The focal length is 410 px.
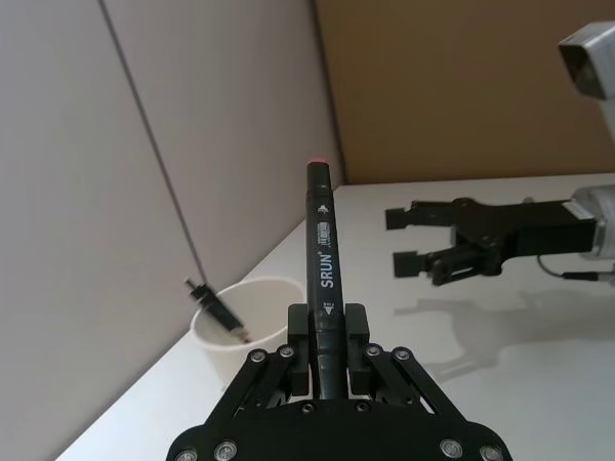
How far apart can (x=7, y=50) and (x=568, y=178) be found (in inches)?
30.57

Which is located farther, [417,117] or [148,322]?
[417,117]

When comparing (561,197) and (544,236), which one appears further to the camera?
(561,197)

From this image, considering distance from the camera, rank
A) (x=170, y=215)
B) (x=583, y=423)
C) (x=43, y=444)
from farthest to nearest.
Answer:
1. (x=170, y=215)
2. (x=43, y=444)
3. (x=583, y=423)

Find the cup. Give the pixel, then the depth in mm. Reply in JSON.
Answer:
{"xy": [241, 316], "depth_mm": 341}

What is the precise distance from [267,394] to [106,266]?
0.326 m

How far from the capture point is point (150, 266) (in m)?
0.455

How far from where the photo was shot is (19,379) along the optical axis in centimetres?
33.7

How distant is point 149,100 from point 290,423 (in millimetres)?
427

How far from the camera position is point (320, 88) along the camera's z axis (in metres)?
0.807

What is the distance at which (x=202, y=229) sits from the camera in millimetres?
526

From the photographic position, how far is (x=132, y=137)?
43.2 centimetres

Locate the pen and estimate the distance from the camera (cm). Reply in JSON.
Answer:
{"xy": [321, 251], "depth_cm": 18.9}

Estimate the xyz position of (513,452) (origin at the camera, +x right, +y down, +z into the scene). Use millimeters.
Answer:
(142, 154, 274)

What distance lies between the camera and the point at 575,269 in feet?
1.511

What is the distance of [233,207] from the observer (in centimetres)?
58.0

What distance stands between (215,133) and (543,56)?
521 mm

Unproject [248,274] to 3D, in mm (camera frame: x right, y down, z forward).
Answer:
(-90, 66, 615)

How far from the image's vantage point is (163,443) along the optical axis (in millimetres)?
350
